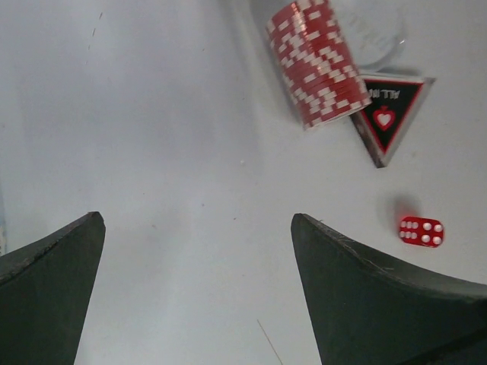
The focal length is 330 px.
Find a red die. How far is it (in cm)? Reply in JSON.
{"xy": [420, 230], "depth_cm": 20.4}
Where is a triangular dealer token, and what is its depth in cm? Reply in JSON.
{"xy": [398, 91], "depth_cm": 21.4}
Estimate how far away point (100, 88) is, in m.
0.202
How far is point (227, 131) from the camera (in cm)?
20.8
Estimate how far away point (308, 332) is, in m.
0.206
